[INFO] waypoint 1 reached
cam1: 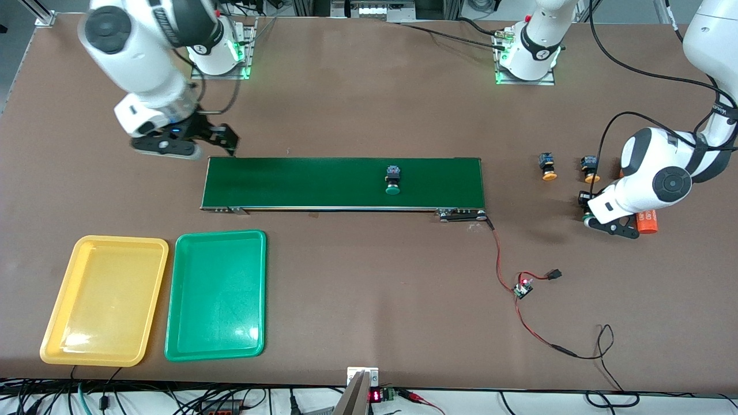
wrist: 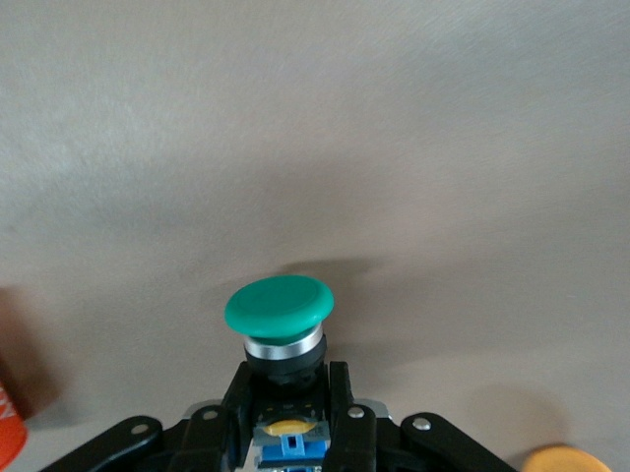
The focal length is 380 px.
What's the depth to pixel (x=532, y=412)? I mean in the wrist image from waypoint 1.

7.2 in

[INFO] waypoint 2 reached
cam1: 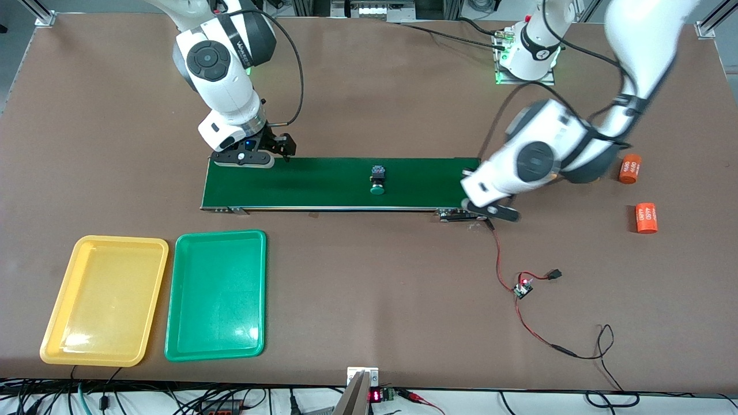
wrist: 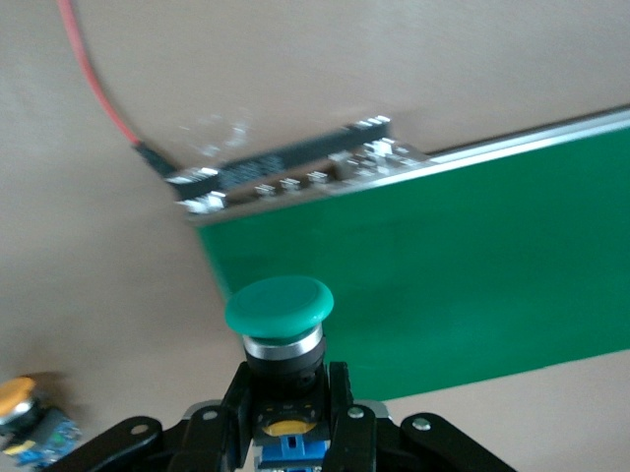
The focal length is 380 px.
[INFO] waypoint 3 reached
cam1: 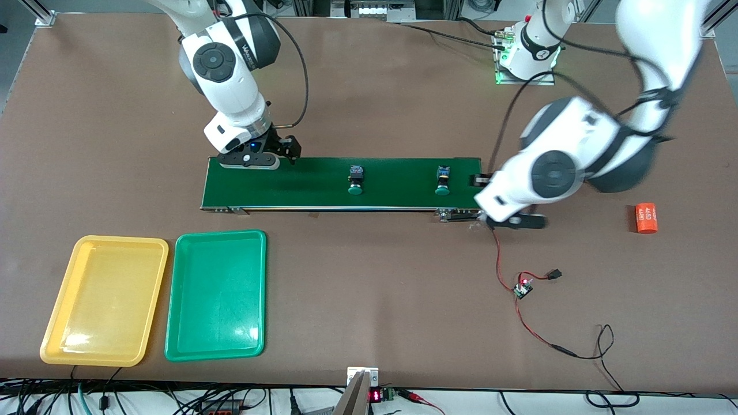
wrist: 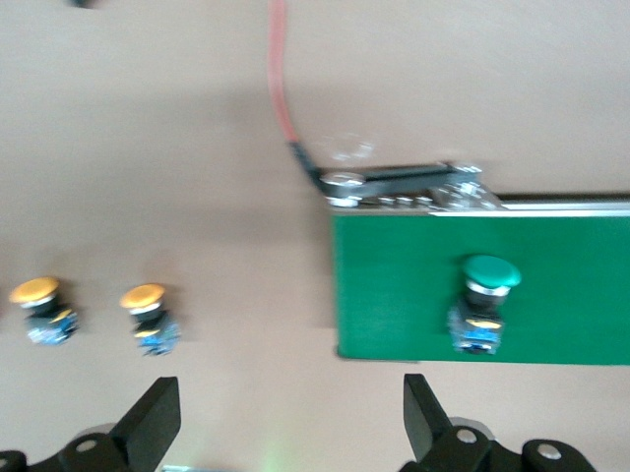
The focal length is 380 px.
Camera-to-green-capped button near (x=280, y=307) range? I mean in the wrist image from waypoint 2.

5.1 in

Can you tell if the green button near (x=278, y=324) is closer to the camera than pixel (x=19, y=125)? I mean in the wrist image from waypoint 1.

Yes

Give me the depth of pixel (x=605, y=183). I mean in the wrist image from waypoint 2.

7.9 in

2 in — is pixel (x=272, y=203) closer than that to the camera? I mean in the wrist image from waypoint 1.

No

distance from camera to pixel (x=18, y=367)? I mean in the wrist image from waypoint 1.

7.3 in

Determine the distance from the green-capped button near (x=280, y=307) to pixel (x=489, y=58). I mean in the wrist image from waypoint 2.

8.4 in

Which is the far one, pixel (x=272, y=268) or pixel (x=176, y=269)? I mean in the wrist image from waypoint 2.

Pixel (x=176, y=269)

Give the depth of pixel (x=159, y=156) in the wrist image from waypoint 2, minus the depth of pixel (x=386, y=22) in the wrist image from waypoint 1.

5.0 in

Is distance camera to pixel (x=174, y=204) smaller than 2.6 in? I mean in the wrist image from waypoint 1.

No

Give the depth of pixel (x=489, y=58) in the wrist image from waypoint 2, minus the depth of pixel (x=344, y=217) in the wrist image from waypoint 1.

3.4 in

